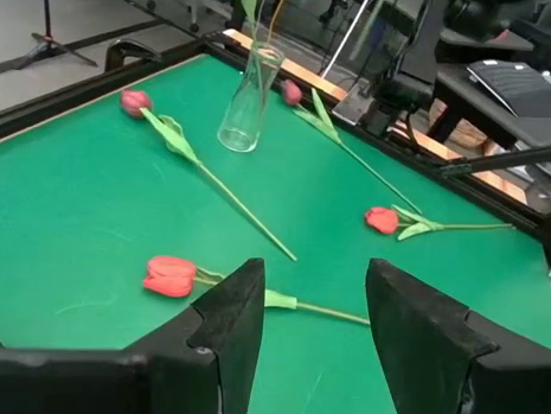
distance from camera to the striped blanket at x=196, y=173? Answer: I can't tell, because I don't see any striped blanket.
how far is point x=98, y=23 from point x=226, y=45 in real life Answer: Straight line: 212.7 cm.
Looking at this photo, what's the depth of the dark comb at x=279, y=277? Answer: I don't see the dark comb anywhere in the frame.
